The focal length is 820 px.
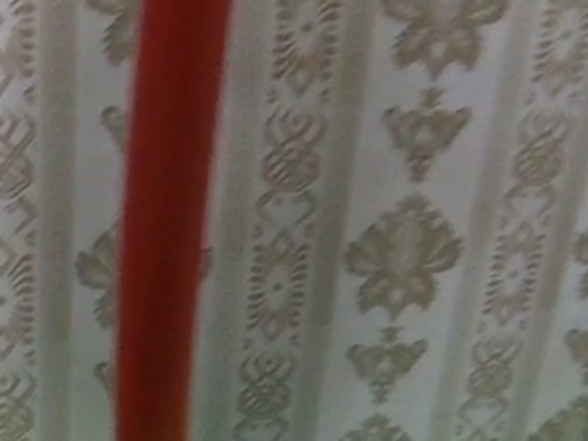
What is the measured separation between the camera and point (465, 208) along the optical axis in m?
0.46

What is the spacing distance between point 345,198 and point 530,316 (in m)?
0.15

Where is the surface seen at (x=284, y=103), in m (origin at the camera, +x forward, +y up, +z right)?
(0.396, 0.056, -0.005)

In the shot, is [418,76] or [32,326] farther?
[418,76]

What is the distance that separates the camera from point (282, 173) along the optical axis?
0.41 meters

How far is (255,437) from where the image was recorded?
0.46 metres

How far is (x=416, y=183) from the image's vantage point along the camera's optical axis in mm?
440

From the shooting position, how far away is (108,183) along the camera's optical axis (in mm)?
378

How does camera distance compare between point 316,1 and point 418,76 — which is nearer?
point 316,1

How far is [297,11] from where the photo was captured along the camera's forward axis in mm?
381

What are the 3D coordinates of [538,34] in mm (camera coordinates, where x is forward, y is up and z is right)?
(432, 94, 121)

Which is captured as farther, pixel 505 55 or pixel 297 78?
pixel 505 55

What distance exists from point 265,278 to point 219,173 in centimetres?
6.5

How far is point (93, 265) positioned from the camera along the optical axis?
391 millimetres

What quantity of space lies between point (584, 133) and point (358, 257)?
0.14m

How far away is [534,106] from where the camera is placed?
0.45m

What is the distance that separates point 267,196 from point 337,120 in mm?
50

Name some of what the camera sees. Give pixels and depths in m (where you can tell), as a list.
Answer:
- patterned wall [536, 118]: 0.451 m
- red cable [190, 118]
